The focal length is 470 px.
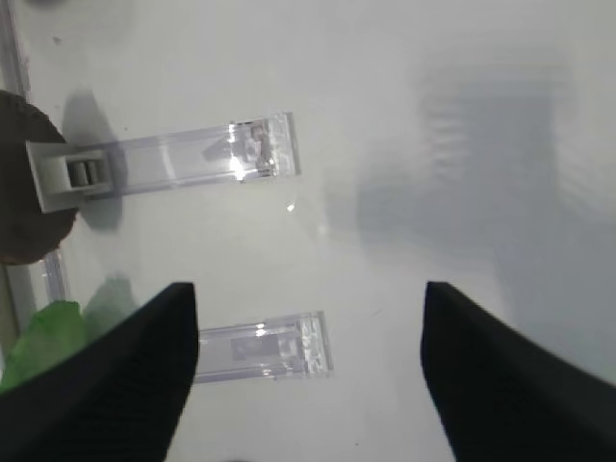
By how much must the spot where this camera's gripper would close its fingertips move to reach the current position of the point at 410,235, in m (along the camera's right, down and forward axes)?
(0.061, -0.014, 0.161)

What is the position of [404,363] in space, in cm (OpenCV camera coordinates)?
(5.9, 9.2, 29.4)

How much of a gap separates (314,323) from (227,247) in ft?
0.239

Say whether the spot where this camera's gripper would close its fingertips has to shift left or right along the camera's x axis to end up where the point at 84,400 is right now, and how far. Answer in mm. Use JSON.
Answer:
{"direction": "left", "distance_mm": 32}

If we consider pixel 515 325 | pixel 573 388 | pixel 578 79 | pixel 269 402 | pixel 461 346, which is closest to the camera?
pixel 573 388

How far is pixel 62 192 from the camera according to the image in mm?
268

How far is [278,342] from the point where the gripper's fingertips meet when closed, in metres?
0.189

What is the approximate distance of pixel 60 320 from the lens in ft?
0.873

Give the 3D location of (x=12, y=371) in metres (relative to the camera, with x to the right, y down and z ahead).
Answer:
(-0.146, 0.076, 0.232)

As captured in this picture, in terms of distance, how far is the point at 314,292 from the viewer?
295 mm

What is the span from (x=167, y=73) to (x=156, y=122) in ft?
0.100

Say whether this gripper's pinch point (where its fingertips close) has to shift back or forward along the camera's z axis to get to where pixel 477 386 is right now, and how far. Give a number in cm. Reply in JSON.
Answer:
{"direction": "back", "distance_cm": 3.4}

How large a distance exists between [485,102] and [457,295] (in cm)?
19.2

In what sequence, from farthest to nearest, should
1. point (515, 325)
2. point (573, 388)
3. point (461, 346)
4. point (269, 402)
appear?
1. point (269, 402)
2. point (515, 325)
3. point (461, 346)
4. point (573, 388)

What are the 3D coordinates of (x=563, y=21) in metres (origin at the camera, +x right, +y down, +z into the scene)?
(0.138, -0.107, 0.260)

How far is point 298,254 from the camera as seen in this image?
293 mm

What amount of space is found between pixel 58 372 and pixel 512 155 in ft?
0.842

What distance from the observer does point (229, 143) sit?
11.36 inches

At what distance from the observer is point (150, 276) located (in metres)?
0.306

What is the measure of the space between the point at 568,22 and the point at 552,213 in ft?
0.345

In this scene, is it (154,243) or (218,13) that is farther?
(154,243)

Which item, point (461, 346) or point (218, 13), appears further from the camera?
point (218, 13)

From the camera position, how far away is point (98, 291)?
0.312m

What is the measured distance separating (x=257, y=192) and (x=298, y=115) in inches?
2.08

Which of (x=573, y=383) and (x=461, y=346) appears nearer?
(x=573, y=383)

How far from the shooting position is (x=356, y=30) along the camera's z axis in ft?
0.893

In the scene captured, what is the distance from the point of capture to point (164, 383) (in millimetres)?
98
